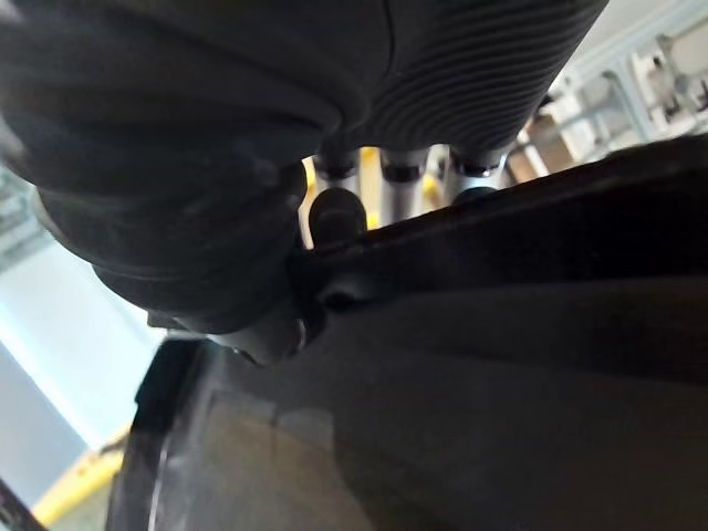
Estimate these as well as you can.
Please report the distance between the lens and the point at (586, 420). 6.8 centimeters
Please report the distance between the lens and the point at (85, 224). 5.6 centimeters
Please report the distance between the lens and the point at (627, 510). 6.2 centimeters
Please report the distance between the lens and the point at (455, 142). 9.1 centimeters
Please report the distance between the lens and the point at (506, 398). 7.4 centimeters
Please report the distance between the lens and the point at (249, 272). 7.2 centimeters
